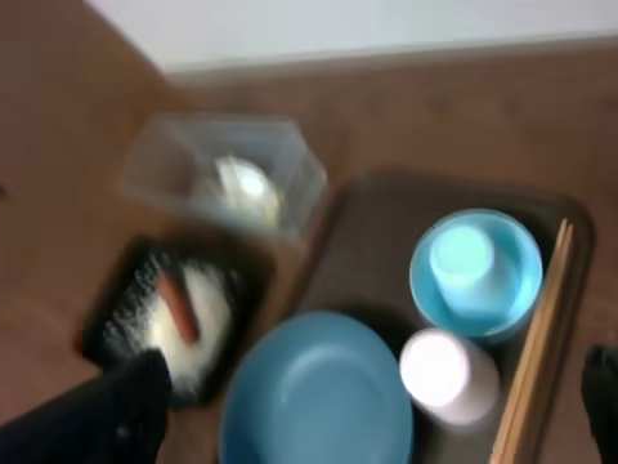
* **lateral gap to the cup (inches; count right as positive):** 2.3
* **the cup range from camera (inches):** 12.4
